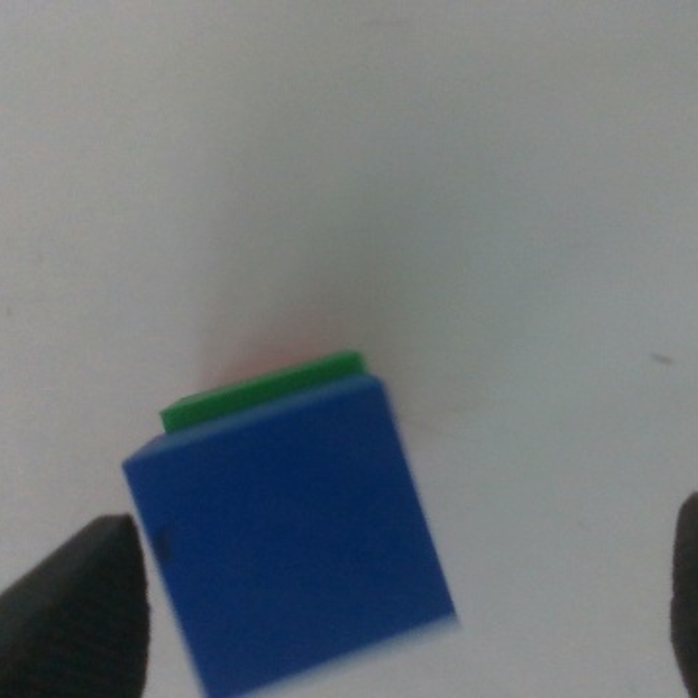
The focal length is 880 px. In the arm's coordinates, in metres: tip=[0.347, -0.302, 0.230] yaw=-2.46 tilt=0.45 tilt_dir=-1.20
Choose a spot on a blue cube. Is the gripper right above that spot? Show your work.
Blue cube: at (289, 534)
Going straight down, the gripper lands at: (368, 498)
Gap right in the picture ~ -0.018 m
Gap up in the picture ~ -0.006 m
Picture right, in the arm's axes = (cos(yaw), sin(yaw)) = (cos(-2.46), sin(-2.46)) = (-0.777, -0.630)
Picture up, in the arm's axes = (-sin(yaw), cos(yaw)) = (0.630, -0.777)
Move = gap right * picture right + gap up * picture up = -0.018 * (-0.777, -0.630) + (-0.006) * (0.630, -0.777) = (0.010, 0.016) m
Goal = tip + move = (0.347, -0.302) + (0.010, 0.016) = (0.357, -0.286) m
Length of the move = sqrt(0.010**2 + 0.016**2) = 0.019 m
Lined up (within 0.02 m)? 0.019 < 0.02, so yes
